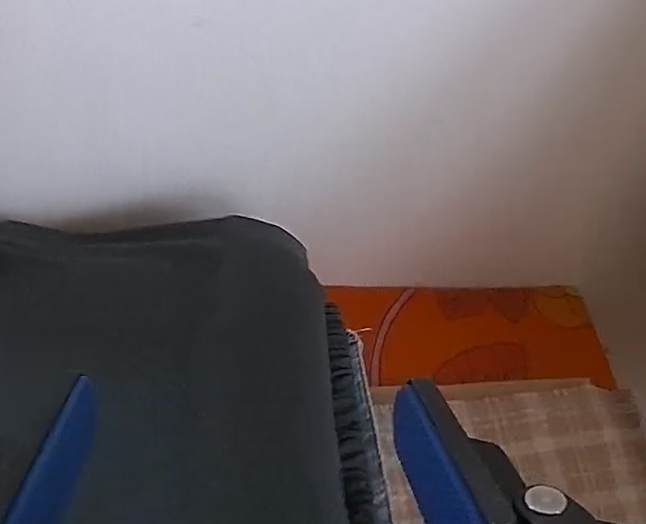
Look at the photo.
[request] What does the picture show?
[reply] Blue-tipped gripper fingers reach toward a dark grey fabric item with a gathered edge, next to orange patterned and beige plaid surfaces by a pale wall.
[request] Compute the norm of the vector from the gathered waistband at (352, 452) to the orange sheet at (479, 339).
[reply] approx 186 mm
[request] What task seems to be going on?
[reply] Possibly grasping or moving dark fabric.
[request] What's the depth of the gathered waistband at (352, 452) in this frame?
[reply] Looks like 239 mm.
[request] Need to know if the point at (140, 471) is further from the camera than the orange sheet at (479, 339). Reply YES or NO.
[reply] NO
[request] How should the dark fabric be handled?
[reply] Pinch a fold gently and lift slowly.
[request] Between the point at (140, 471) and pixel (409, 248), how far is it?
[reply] Estimated: 244 mm.
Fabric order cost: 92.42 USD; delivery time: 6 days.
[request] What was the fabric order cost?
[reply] 92.42 USD
